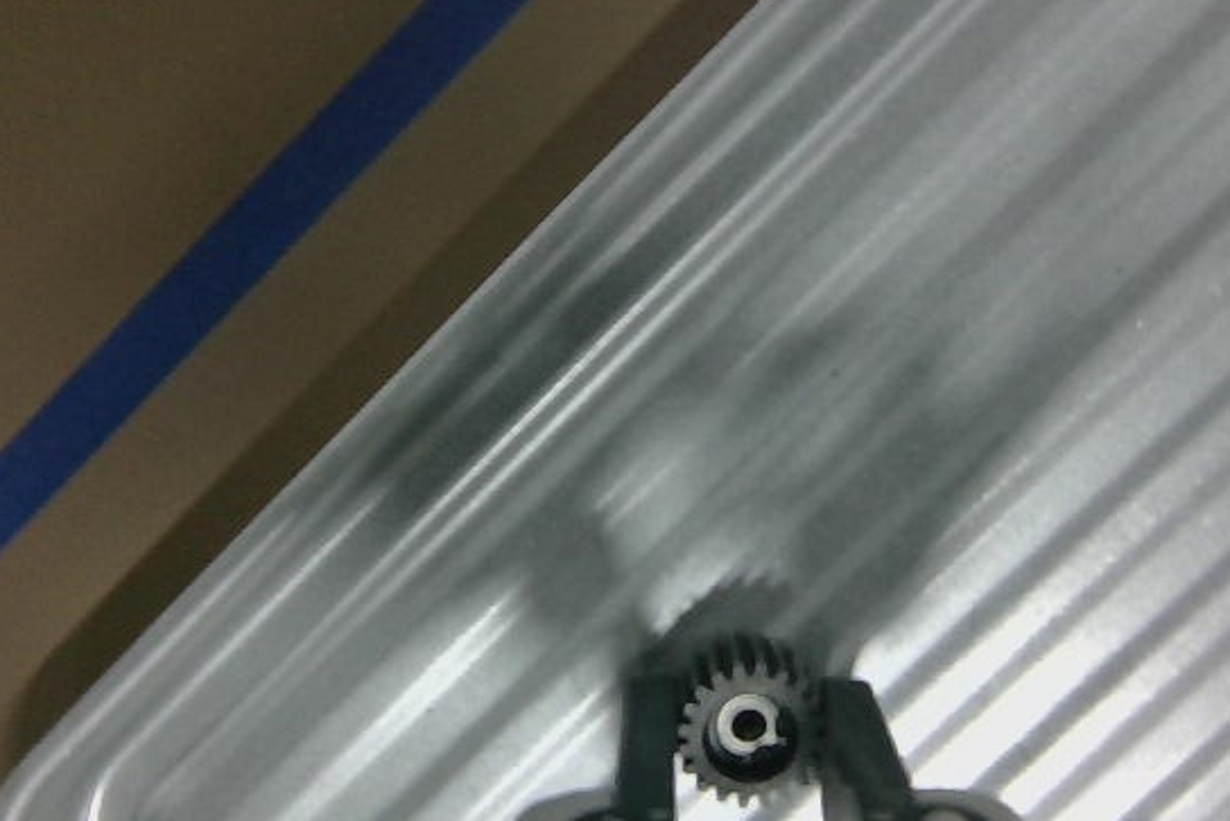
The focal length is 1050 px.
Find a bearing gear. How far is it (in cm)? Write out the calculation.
Pixel: (747, 720)
Edge pixels: (737, 798), (765, 638)
Size in the image = sqrt((765 - 737)**2 + (798 - 638)**2) = 162 px
True size ~ 2.2 cm
Depth = focal length * true size / size in the image = 1050 * 2.2 / 162 = 14.3 cm
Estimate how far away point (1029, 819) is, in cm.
15.9
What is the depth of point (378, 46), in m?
0.15
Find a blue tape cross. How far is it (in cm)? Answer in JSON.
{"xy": [154, 322], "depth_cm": 15.1}
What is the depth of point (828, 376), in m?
0.15
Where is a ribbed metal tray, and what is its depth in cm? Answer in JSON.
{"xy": [959, 333], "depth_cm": 15.0}
